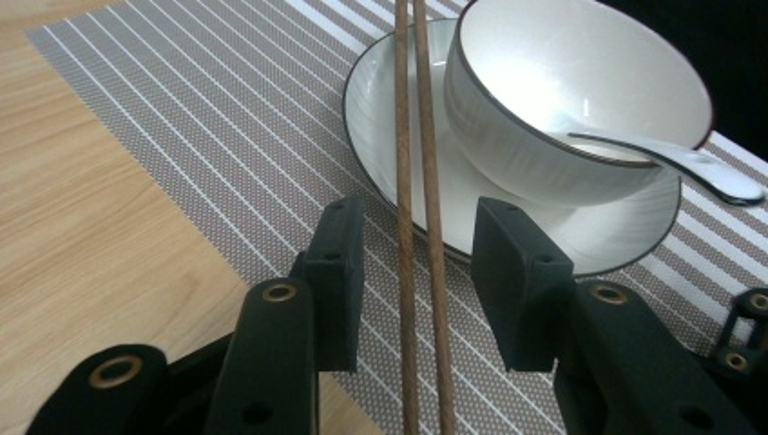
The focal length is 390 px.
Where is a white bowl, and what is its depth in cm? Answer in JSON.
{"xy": [558, 64], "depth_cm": 19.9}
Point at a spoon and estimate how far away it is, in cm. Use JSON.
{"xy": [729, 185], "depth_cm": 11.7}
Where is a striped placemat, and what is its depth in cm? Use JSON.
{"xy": [209, 77], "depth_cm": 23.3}
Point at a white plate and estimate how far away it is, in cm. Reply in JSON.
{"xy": [605, 234], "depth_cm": 19.2}
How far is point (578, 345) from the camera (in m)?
0.068
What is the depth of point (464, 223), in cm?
19.2
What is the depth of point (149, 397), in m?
0.053
